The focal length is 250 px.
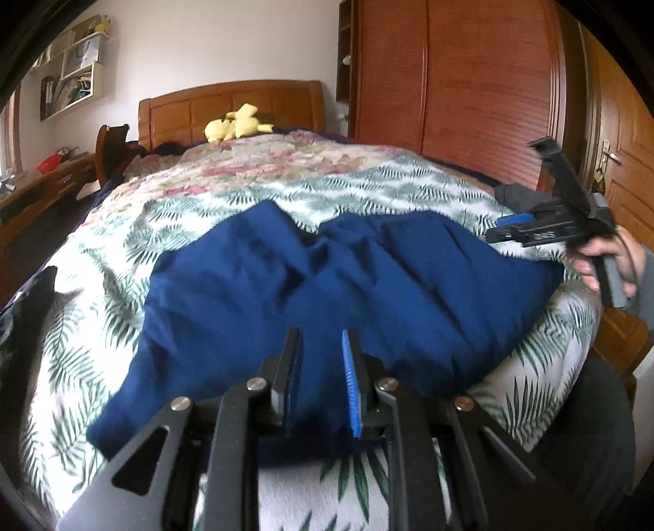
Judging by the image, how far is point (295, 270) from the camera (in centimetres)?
28.6

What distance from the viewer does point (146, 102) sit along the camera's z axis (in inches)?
46.63

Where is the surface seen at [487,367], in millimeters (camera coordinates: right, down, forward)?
(137, 81, 168)

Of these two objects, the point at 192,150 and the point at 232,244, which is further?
the point at 192,150

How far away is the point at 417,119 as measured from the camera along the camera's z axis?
107.9 centimetres

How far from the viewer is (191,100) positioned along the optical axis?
1335mm

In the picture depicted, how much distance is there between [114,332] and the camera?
0.200m

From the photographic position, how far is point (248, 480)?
4.1cm

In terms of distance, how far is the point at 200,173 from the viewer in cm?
91.7

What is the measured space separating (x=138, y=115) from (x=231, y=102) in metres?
0.745

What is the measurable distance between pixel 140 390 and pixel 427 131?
4.509ft

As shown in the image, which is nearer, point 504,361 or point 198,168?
point 504,361

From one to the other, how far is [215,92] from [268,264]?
6.175ft

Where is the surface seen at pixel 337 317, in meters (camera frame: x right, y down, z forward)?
(0.012, 0.040, 0.219)

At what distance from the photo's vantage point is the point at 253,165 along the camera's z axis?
100.6 cm

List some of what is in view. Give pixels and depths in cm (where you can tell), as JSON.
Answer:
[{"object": "fern-print cover", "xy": [368, 192], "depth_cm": 63.4}, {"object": "wooden headboard", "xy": [229, 106], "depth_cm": 147.2}, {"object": "wooden wardrobe", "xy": [449, 81], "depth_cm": 79.8}, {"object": "door", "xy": [621, 163]}, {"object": "large dark blue garment", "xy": [327, 286], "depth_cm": 26.4}, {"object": "desk", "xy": [41, 184]}]

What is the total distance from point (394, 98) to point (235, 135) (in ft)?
3.446

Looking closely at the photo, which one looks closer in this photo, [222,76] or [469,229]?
[469,229]
